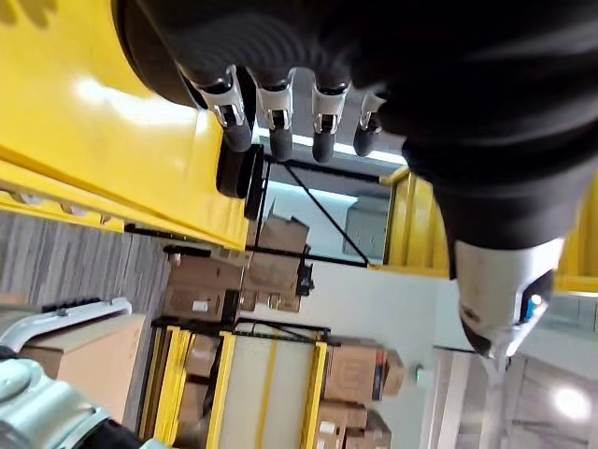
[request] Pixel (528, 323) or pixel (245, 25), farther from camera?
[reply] Pixel (528, 323)
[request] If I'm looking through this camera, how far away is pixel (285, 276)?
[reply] 2.007 metres
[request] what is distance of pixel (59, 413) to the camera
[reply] 0.239 metres
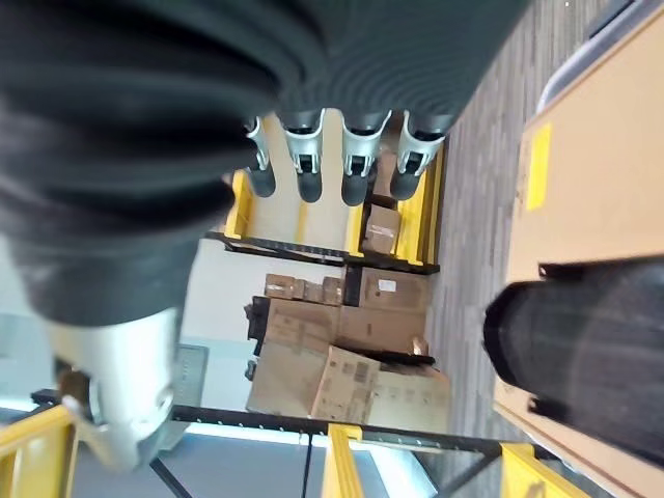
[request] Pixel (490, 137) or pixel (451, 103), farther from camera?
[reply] Pixel (490, 137)
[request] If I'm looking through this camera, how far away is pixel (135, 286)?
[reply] 0.070 metres
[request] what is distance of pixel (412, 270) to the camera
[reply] 1.850 metres
